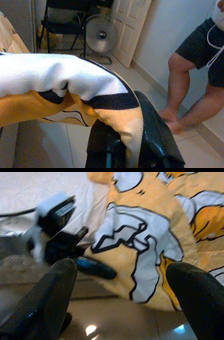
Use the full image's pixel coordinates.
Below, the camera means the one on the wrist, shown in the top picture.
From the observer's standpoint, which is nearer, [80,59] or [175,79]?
[80,59]

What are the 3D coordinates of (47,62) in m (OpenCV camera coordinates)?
(-0.029, -0.010, 0.062)

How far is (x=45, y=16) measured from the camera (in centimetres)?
115.3

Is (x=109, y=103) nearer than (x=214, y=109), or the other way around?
(x=109, y=103)

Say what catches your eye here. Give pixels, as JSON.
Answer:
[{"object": "fan", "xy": [101, 33]}]

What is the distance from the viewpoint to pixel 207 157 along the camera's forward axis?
906 millimetres

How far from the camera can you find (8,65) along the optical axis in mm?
62

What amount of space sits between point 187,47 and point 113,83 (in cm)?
99.3

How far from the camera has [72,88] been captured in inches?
2.43

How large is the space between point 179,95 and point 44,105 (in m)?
1.042

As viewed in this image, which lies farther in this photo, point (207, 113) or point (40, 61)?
point (207, 113)

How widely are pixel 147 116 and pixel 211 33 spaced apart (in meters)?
0.982

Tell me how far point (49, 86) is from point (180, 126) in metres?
1.071

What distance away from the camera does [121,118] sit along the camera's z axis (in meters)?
0.058

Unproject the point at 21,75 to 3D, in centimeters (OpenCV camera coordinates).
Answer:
(-3.9, -0.4, 6.1)

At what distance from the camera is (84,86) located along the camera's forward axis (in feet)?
0.199

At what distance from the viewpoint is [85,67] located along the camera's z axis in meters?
0.062

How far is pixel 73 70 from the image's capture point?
0.061m
